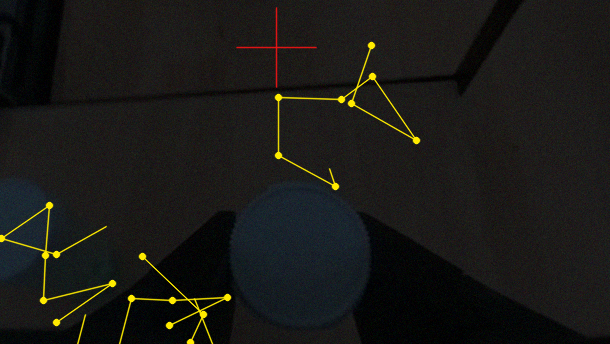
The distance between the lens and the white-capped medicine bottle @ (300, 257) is 89 millimeters.
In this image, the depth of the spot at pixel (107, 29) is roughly 260 millimeters.
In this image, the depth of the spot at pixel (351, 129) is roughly 194 millimeters.
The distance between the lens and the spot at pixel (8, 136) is 184 millimeters.
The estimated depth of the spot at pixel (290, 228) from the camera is 91 millimeters.
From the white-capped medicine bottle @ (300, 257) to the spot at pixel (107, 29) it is 228 millimeters.
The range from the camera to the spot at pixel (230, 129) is 192 millimeters.
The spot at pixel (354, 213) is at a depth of 93 millimeters.
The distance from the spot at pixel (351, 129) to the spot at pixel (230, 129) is 49 millimeters.
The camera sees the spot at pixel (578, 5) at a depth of 277 millimeters.
